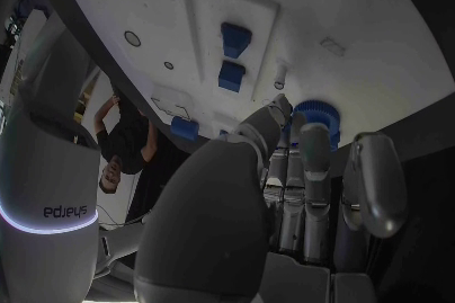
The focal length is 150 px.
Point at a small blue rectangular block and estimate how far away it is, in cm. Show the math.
Location: (230, 76)
Edge pixels: (220, 73), (241, 79)
Size in the image = sqrt((241 - 220)^2 + (79 - 73)^2) = 22 px
True size ≈ 1.9 cm
Distance = focal length * true size / size in the image = 150 * 1.9 / 22 = 13.0 cm
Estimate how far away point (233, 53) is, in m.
0.098
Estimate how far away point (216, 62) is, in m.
0.135
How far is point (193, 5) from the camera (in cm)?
8.9
